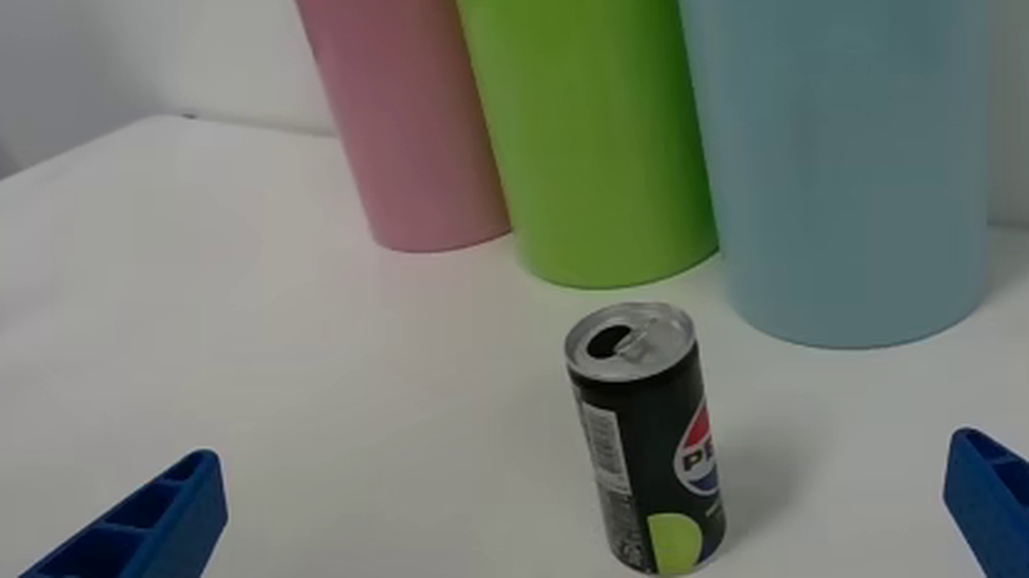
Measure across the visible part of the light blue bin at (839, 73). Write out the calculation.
Physical size ≈ 14.1 cm
Opposite edges: (700, 109), (985, 109)
Size in pixels = 985 - 700 = 285 px
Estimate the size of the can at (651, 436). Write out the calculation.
Physical size ≈ 11.3 cm
Opposite edges: (620, 304), (683, 572)
Size in pixels = √((683 - 620)² + (572 - 304)²) = 275 px
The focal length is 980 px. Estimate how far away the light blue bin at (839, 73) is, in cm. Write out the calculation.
Distance from the camera = focal length · physical size / size in pixels = 980 · 14.1 / 285 = 48.5 cm
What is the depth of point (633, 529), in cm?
39.5
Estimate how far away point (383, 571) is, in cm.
43.4
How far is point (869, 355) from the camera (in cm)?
51.0
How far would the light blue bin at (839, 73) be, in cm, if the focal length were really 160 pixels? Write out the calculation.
Distance from the camera = focal length · physical size / size in pixels = 160 · 14.1 / 285 = 7.9 cm
